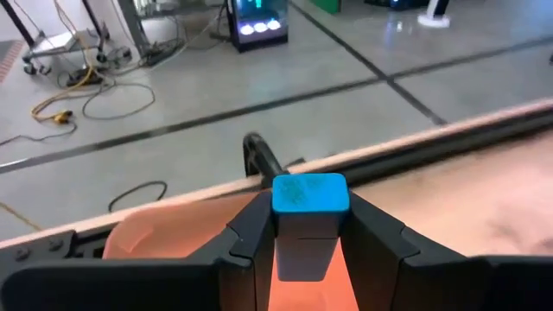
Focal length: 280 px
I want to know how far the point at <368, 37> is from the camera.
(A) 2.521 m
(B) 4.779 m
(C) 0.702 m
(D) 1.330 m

(A)

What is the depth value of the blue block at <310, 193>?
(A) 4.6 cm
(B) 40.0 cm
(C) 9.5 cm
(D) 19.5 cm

(C)

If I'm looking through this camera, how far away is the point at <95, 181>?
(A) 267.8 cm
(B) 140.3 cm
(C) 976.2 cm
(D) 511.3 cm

(B)

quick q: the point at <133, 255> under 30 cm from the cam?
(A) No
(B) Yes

(B)

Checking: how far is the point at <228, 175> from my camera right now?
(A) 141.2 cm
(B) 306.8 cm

(A)

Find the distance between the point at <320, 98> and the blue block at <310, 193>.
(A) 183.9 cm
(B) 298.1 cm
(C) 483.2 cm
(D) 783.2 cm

(A)

